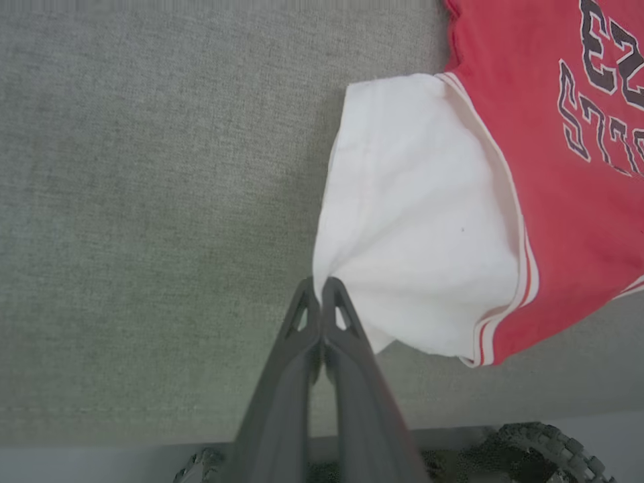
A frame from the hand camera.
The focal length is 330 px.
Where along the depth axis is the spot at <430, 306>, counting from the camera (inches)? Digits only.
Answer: 6.1
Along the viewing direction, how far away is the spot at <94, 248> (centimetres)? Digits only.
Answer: 13.4
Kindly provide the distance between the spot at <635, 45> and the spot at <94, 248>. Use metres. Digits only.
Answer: 0.435
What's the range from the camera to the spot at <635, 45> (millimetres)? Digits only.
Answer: 276
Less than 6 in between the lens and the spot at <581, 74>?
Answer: Nope.
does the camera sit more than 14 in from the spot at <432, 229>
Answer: Nope.
